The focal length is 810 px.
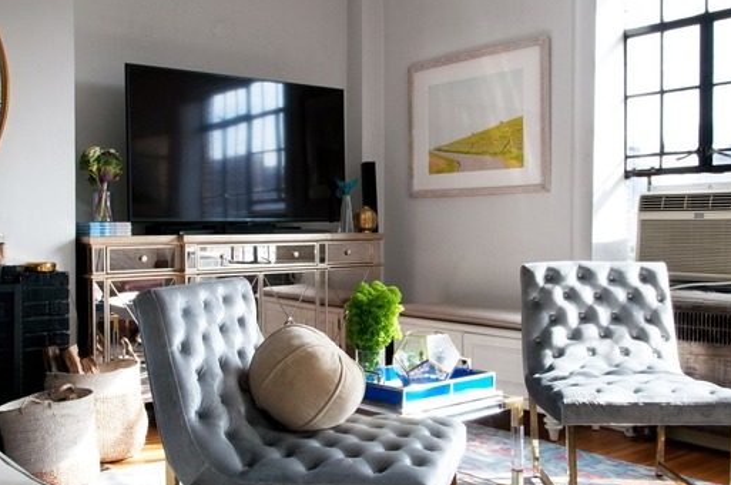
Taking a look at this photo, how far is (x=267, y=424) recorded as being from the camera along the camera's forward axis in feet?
6.80

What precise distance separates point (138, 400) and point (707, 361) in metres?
2.37

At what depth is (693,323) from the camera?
346 cm

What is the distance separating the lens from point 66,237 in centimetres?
360

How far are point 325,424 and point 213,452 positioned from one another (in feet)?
1.11

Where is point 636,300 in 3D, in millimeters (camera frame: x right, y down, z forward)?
(1005, 215, 3041)

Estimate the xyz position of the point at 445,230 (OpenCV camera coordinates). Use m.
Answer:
(0.47, -0.07, 4.77)

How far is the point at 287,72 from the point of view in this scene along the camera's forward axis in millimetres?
4892

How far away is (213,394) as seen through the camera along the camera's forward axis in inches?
79.0

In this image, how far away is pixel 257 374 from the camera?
6.83 feet

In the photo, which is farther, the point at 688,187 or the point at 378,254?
the point at 378,254

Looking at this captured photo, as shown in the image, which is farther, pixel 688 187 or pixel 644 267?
pixel 688 187

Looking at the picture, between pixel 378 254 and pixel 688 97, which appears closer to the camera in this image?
pixel 688 97

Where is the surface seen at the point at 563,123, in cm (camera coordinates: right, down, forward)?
(100, -60, 413)

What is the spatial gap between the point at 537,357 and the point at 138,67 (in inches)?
92.2

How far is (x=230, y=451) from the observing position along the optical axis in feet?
6.07

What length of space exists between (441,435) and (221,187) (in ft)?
8.13

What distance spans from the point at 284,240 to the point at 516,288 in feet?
4.15

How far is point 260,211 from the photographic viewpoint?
173 inches

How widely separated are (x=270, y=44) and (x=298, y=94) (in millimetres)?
471

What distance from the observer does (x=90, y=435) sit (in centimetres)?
301

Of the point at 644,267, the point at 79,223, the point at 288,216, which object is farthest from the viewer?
the point at 288,216

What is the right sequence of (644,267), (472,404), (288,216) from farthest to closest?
(288,216) > (644,267) > (472,404)
